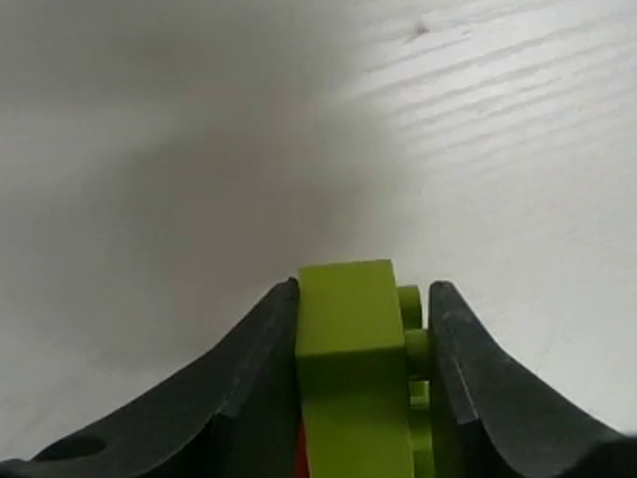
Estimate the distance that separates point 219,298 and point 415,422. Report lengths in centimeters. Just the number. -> 8.9
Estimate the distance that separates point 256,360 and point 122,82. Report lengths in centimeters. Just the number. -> 9.3
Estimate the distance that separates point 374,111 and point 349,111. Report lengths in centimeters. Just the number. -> 0.6
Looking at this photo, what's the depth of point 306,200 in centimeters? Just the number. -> 19.6
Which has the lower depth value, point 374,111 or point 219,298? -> point 374,111
